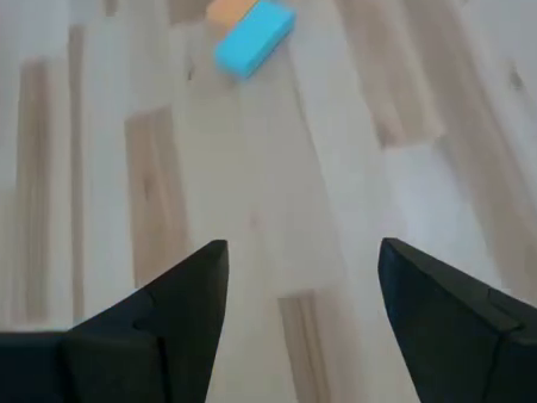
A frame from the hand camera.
What's the block near x=258, y=32's width? Report lengths in mm. Leave out the unit. 33
Can you tell how far the tan plank near x=158, y=210 is from the camera? Report lengths in mm. Leave out the unit. 266
What size is the block near x=258, y=32 along its longest edge? Report lengths in mm. Leave out the unit. 67
Say the depth of the block near x=258, y=32. Report lengths in mm. Leave out the unit. 286
